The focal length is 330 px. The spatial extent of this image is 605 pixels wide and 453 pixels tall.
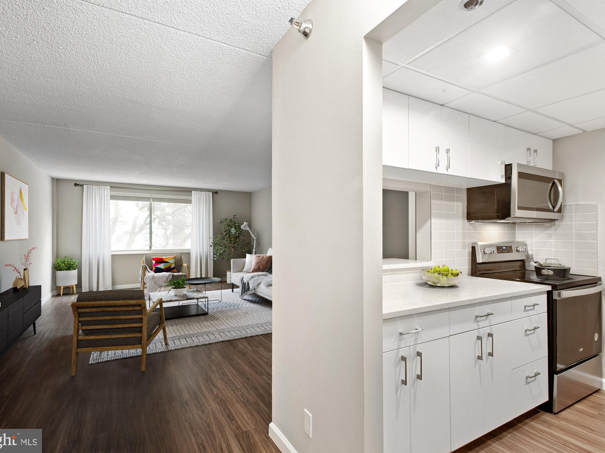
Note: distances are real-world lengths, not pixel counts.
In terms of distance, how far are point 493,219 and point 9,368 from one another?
15.1ft

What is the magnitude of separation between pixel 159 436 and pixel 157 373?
1.05 meters

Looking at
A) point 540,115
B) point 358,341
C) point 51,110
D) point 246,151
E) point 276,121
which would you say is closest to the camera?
point 358,341

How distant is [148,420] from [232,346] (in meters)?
1.50

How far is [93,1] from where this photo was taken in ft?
5.25

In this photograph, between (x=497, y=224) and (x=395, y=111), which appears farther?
(x=497, y=224)

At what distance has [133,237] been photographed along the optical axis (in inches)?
303

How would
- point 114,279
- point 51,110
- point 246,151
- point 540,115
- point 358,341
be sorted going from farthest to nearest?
point 114,279
point 246,151
point 51,110
point 540,115
point 358,341

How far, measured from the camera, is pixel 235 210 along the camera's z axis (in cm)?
886

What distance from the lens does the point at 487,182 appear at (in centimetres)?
276

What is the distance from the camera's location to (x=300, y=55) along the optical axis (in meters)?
1.74

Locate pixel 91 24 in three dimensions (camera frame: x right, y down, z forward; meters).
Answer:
(-1.12, -1.07, 1.78)

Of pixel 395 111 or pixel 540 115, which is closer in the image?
pixel 395 111

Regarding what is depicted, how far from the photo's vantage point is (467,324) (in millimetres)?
1901

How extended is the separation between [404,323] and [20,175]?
17.7 ft

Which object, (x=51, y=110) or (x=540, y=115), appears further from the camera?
(x=51, y=110)

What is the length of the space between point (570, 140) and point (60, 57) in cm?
420

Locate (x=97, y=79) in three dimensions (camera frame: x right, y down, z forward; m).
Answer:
(-1.48, -1.06, 2.43)

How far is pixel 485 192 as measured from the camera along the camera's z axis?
2.90 m

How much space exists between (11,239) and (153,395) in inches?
118

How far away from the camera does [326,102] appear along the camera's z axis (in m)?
1.53

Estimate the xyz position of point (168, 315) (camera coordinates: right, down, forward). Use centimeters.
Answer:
(-198, 132, 497)

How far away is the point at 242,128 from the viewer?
11.7ft
